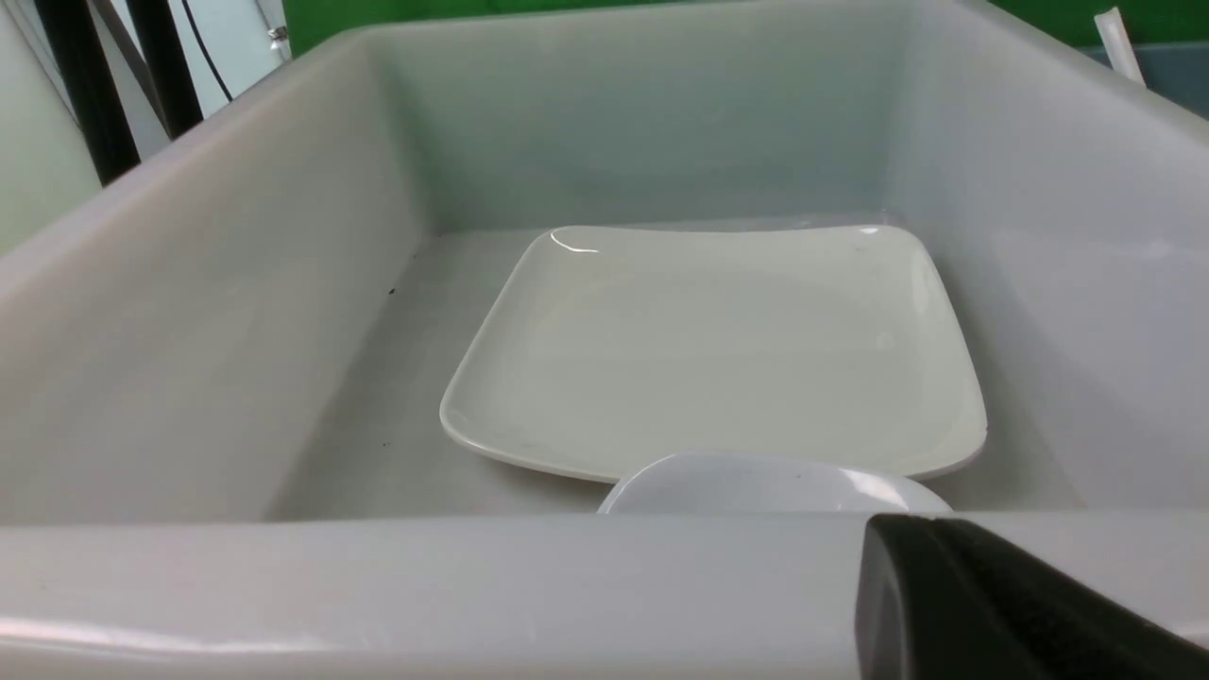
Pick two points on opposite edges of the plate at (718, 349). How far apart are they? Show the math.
Physical span ≈ 25.4 cm
Edges: (466, 354), (969, 354)
Span in pixels = 969 − 466 = 503 px
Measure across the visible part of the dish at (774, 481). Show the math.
Physical span ≈ 10.8 cm
Edges: (618, 484), (919, 484)
Span in pixels = 919 − 618 = 301 px
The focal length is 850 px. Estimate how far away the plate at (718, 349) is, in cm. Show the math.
Distance = focal length × physical span ÷ span in pixels = 850 × 25.4 ÷ 503 = 42.9 cm
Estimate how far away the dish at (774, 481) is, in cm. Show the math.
Distance = focal length × physical span ÷ span in pixels = 850 × 10.8 ÷ 301 = 30.5 cm
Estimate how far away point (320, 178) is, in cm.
46.2
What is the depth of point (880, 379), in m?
0.425
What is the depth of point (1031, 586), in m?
0.096
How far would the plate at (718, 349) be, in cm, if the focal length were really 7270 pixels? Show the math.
Distance = focal length × physical span ÷ span in pixels = 7270 × 25.4 ÷ 503 = 367.1 cm
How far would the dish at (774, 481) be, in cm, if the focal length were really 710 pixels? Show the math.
Distance = focal length × physical span ÷ span in pixels = 710 × 10.8 ÷ 301 = 25.5 cm
